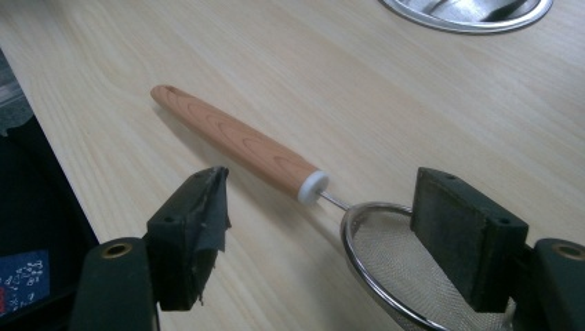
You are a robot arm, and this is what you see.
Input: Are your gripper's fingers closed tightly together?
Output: No, they are apart.
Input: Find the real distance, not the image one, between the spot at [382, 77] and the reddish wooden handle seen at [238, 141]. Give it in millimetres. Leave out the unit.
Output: 112
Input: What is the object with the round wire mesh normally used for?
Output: Straining or sifting food.
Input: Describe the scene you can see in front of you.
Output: A mesh strainer with a wood-look handle lies on a pale wood-grain tabletop, its mesh end partly hidden behind one of your dark gripper fingers. A shiny, round metal object is partly visible at the top right. Past the table's edge on the left is a dark area with a patch of blue fabric-like material patterned in white.
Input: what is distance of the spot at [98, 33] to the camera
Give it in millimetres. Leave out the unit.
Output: 231
